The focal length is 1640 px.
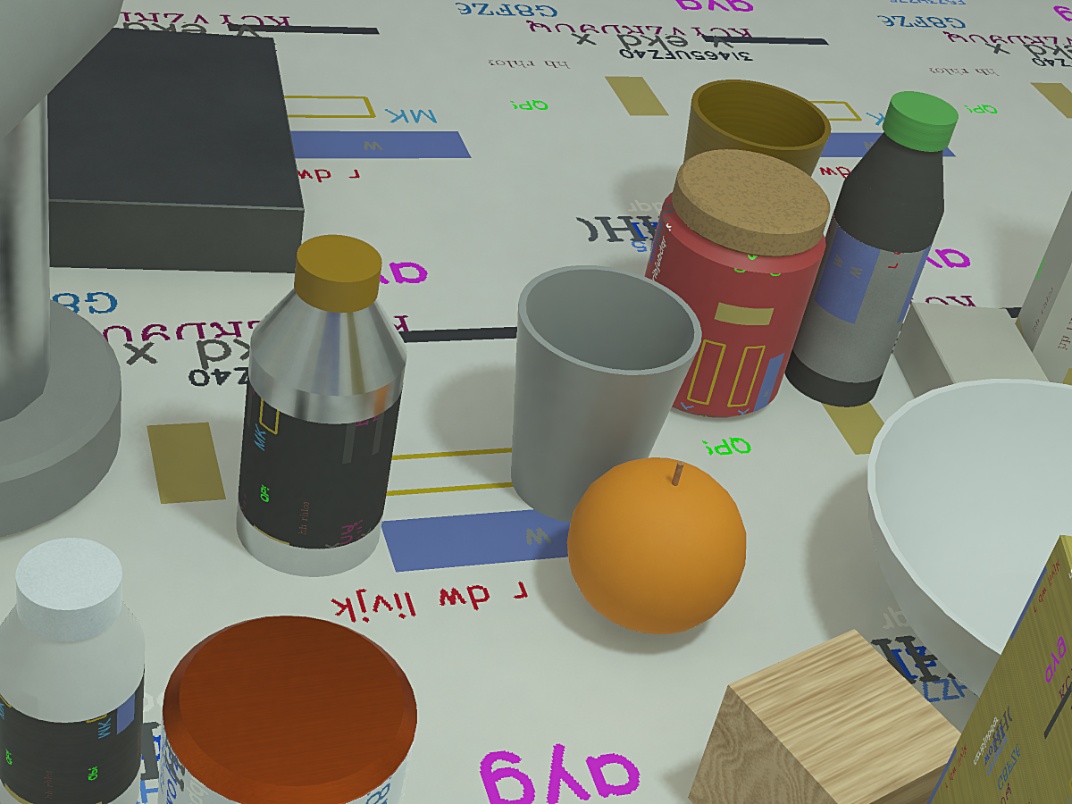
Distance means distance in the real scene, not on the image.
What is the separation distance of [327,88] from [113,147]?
19.0 cm

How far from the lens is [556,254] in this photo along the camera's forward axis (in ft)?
2.77

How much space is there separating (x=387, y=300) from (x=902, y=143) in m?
0.25

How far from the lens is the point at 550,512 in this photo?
0.68 metres

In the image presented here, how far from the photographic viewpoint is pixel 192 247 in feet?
2.52

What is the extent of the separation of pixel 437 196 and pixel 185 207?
0.525 feet

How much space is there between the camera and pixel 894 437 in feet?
2.20

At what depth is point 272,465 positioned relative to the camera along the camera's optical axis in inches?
23.73

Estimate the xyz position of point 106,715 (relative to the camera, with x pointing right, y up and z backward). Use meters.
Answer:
(-0.129, -0.094, -0.490)

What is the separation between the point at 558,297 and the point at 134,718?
25.9 cm

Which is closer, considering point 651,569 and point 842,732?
point 842,732

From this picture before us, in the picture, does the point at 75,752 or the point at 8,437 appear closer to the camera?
the point at 75,752

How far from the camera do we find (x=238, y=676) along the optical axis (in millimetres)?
427

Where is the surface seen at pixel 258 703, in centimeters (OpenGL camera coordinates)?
(-7.1, -7.8, -42.1)

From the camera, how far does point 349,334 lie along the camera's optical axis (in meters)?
0.58

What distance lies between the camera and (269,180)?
783 millimetres

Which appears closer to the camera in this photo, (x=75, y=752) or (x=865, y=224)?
(x=75, y=752)
